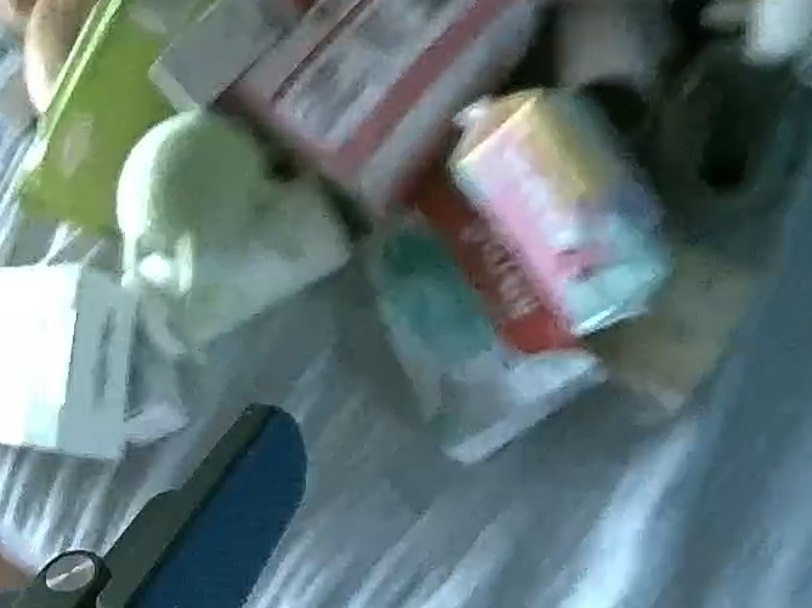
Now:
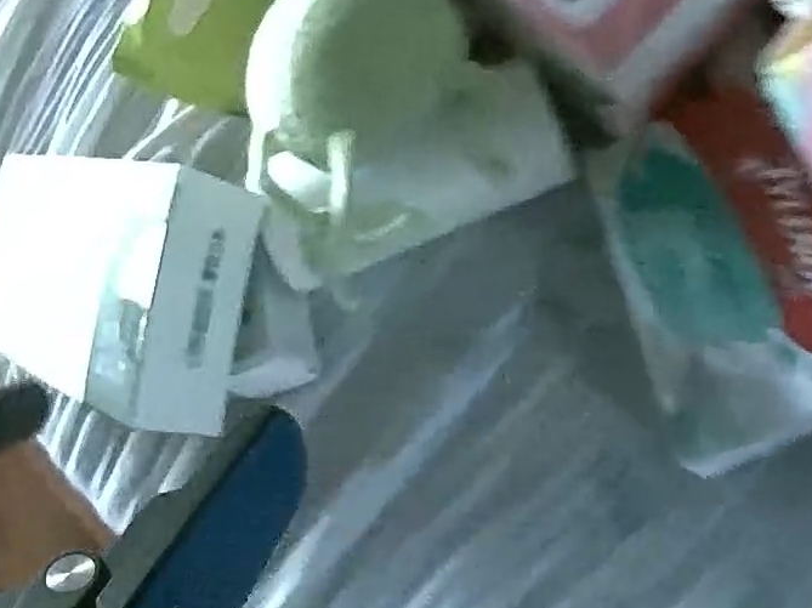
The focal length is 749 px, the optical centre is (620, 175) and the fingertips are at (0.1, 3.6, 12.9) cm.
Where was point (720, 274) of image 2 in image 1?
[455, 313]
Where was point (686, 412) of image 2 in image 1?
[442, 415]
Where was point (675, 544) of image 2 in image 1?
[455, 516]
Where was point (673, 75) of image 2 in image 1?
[408, 176]
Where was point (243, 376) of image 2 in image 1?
[134, 423]
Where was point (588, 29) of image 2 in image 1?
[337, 152]
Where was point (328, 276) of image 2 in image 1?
[188, 344]
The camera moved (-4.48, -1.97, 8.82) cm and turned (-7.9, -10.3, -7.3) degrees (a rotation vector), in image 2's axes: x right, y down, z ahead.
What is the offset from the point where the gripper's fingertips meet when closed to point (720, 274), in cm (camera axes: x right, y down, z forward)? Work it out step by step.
Same point in image 1: (455, 313)
Lens distortion: small
With the camera's turn undone = (455, 313) rotated by (7.9, 10.3, 7.3) degrees = (584, 193)
Parallax in x = 584 - 720 = -136 px
Pixels from centre = 584 - 620 = -36 px
Depth = (focal length × move right - pixels from centre × move ahead) / parallax = (749 × (-4.48) - (-36) × 8.82) / (-136) = (-3355.52 - (-317.52)) / (-136) = -3038 / (-136) = 22.3 cm
Right of the camera = (x - centre x) × depth / focal length = (720 - 620) × 22.3 / 749 = 3.0 cm
Down from the camera = (y - centre y) × depth / focal length = (274 - 175) × 22.3 / 749 = 2.9 cm
Offset = (right, down, depth) - fingertips = (3.0, 2.9, 22.3) - (0.1, 3.6, 12.9) = (2.9, -0.7, 9.4) cm
Between the fingers? no
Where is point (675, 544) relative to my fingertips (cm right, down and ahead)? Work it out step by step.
Same point in image 1: (455, 516)
Lens distortion: noticeable, but triangulation still works here
With the camera's turn undone = (455, 516) rotated by (7.9, 10.3, 7.3) degrees = (564, 378)
Parallax in y = 378 - 544 = -166 px
Pixels from centre = 378 - 175 = 203 px
Depth = (focal length × move down - pixels from centre × move ahead) / parallax = (749 × (-1.97) - 203 × 8.82) / (-166) = (-1475.53 - 1790.46) / (-166) = -3265.99 / (-166) = 19.7 cm
Right of the camera ≈ 1.6 cm
Down from the camera ≈ 10.7 cm
Offset = (right, down, depth) - fingertips = (1.6, 10.7, 19.7) - (0.1, 3.6, 12.9) = (1.5, 7.1, 6.8) cm
Between the fingers? no
